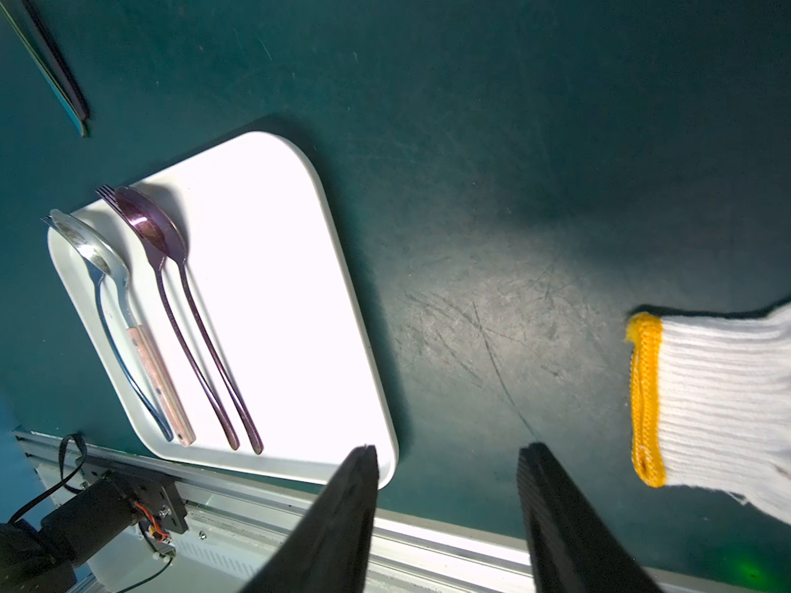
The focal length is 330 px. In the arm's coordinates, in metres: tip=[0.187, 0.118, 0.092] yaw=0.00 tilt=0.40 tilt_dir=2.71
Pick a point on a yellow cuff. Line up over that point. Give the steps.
Yellow cuff: at (644, 330)
Spot straight below the gripper: (510, 344)
Gap right in the image: about 0.057 m
Gap up in the image: about 0.020 m
Image right, in the arm's axes = (cos(yaw), sin(yaw)) = (cos(0.00), sin(0.00)) = (1.000, 0.000)
Image up, in the arm's axes = (-sin(yaw), cos(yaw)) = (0.000, 1.000)
Move = gap right * image right + gap up * image up = 0.057 * (1.000, 0.000) + 0.020 * (0.000, 1.000) = (0.057, 0.020) m
Target = tip + move = (0.187, 0.118) + (0.057, 0.020) = (0.244, 0.138) m
Distance to move = sqrt(0.057^2 + 0.020^2) = 0.060 m
Lined up before moving (within 0.02 m)? 0.060 >= 0.02, so no
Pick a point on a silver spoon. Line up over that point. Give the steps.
Silver spoon: at (83, 237)
Spot straight below the gripper: (510, 344)
Gap right in the image: about -0.330 m
Gap up in the image: about 0.033 m
Image right, in the arm's axes = (cos(yaw), sin(yaw)) = (cos(0.00), sin(0.00)) = (1.000, 0.000)
Image up, in the arm's axes = (-sin(yaw), cos(yaw)) = (0.000, 1.000)
Move = gap right * image right + gap up * image up = -0.330 * (1.000, 0.000) + 0.033 * (0.000, 1.000) = (-0.330, 0.033) m
Target = tip + move = (0.187, 0.118) + (-0.330, 0.033) = (-0.143, 0.151) m
Distance to move = sqrt((-0.330)^2 + 0.033^2) = 0.332 m
Lined up before moving (within 0.02 m)? 0.332 >= 0.02, so no
